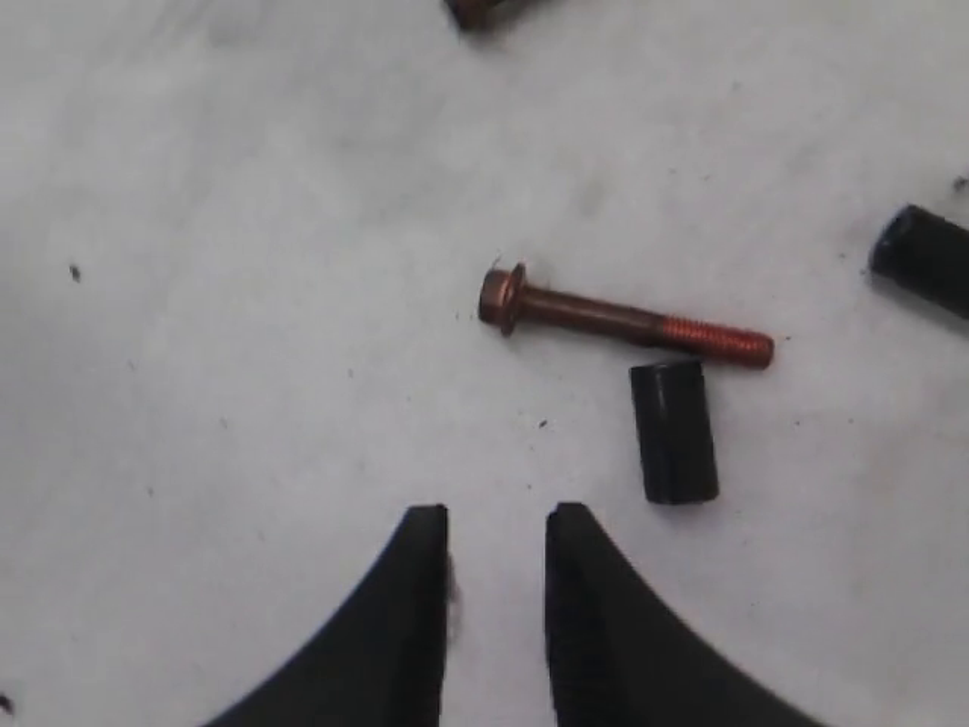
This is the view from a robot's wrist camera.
Q: how big is the loose black sleeve lengthwise
(in cm) Digits only.
A: 3.4
Q: Before I do anything, I need to know how wide the loose black sleeve is. (in cm) Digits only.
A: 1.8
Q: Which one is farther, camera-wise: the loose black sleeve or the white cloth?
A: white cloth
